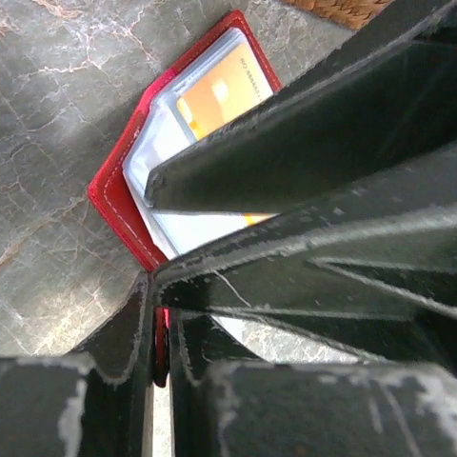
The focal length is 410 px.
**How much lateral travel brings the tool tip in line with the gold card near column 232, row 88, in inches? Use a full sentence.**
For the fingers to line up with the gold card near column 232, row 88, the hand should shift 1.4 inches to the right.

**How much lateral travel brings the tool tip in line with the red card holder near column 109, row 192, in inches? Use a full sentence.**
For the fingers to line up with the red card holder near column 109, row 192, the hand should shift 0.9 inches to the left.

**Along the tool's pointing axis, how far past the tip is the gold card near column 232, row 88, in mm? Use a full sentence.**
The forward distance from the fingertips along the tool axis to the gold card near column 232, row 88 is 108 millimetres.

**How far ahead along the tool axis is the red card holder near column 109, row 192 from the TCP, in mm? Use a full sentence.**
Projected onto the approach axis, the distance from the fingertips to the red card holder near column 109, row 192 comes to 44 millimetres.

